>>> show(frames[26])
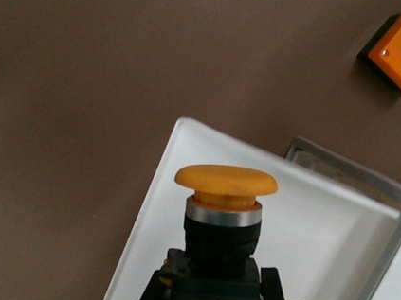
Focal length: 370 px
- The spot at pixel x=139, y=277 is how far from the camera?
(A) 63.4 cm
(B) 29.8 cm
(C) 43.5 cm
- (B)
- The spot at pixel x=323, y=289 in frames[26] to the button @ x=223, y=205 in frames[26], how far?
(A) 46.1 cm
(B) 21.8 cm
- (B)
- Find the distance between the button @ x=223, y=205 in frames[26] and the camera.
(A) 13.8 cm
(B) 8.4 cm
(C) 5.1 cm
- (A)
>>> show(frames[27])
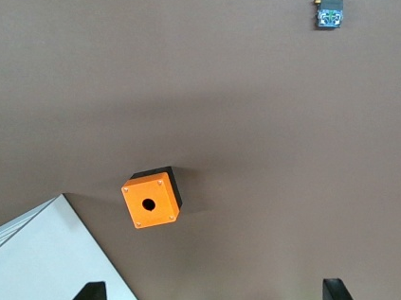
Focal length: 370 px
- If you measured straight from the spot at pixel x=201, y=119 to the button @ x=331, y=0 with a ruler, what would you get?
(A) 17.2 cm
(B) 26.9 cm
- (B)
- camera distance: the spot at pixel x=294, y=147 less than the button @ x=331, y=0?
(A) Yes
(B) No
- (B)
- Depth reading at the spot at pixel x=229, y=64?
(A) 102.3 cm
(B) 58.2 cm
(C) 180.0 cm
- (B)
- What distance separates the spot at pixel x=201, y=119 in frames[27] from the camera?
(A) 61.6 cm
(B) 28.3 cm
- (A)
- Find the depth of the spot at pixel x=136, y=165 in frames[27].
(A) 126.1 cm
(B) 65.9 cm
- (B)
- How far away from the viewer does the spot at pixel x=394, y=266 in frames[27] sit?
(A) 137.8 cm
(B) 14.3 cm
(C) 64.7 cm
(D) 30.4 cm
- (C)
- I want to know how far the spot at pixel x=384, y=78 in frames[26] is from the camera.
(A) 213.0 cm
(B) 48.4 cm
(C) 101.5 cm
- (B)
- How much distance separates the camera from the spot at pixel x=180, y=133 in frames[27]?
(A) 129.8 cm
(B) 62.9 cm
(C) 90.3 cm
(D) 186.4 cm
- (B)
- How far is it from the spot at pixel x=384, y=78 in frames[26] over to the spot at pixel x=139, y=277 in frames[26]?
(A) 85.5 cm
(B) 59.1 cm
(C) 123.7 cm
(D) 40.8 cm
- (D)
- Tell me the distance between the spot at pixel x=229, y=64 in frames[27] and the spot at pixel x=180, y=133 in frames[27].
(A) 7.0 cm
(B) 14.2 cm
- (B)
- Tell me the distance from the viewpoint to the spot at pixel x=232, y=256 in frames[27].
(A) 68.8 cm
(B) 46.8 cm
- (A)
